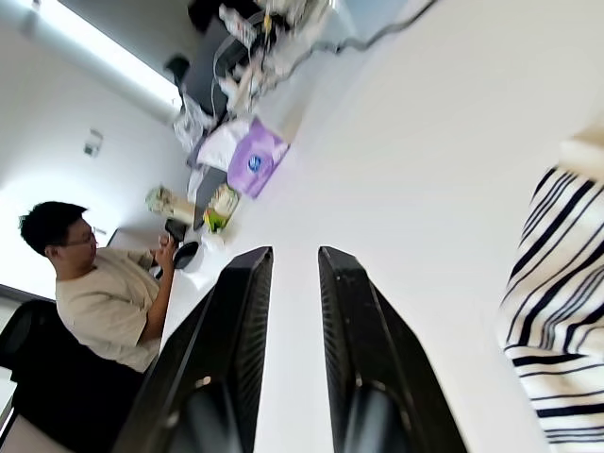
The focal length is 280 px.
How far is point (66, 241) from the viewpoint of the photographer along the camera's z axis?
0.916 meters

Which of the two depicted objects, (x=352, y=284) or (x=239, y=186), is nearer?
(x=352, y=284)

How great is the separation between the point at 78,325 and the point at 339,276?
1.147 meters

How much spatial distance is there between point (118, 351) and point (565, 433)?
1166 mm

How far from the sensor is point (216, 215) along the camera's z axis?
0.620 metres

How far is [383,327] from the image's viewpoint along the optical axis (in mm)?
60

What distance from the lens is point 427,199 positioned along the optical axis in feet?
0.742

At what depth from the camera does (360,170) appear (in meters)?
0.315

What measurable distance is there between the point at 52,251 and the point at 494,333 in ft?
3.862

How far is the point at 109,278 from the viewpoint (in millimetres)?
1033

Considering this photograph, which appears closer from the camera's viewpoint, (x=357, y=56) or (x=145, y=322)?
(x=357, y=56)

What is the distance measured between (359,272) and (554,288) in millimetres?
129

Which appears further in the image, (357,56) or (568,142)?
(357,56)

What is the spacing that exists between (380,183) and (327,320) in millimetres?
233

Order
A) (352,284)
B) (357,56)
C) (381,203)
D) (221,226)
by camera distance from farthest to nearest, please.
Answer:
1. (221,226)
2. (357,56)
3. (381,203)
4. (352,284)

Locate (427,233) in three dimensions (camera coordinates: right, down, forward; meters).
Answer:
(0.093, -0.007, 0.214)

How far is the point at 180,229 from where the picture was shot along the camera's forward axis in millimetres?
948

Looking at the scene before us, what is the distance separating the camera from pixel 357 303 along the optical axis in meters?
0.064

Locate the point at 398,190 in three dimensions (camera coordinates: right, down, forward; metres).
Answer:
(0.085, -0.048, 0.256)

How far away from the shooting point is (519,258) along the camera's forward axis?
0.159 meters

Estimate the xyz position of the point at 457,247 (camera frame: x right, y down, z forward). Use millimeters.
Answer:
(102, 3, 191)

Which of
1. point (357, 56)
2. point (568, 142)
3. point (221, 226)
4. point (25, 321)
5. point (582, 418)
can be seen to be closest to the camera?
point (582, 418)

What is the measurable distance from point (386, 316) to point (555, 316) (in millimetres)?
127
